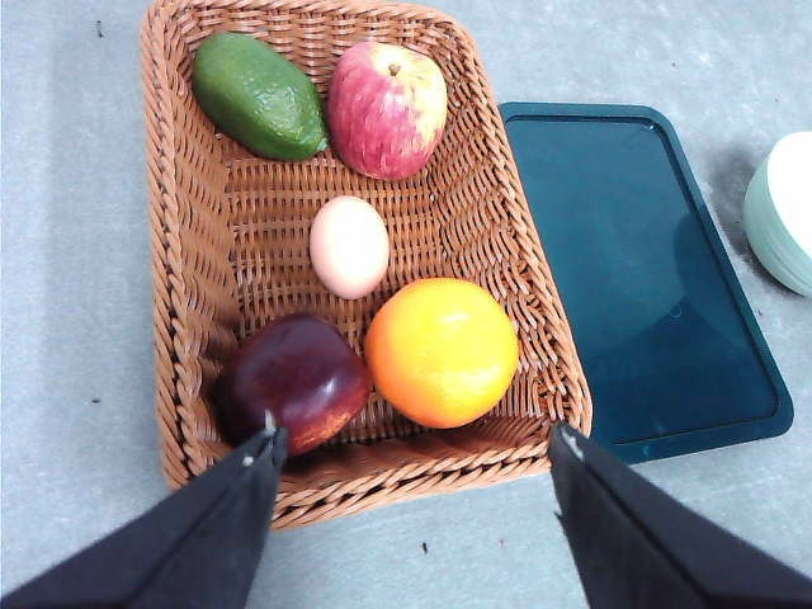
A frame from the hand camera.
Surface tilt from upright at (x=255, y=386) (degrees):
60 deg
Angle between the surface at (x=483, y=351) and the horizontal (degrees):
13 deg
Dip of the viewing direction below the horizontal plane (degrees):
63 deg
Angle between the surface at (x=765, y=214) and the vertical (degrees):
14 deg
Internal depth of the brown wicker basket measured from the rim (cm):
6 cm
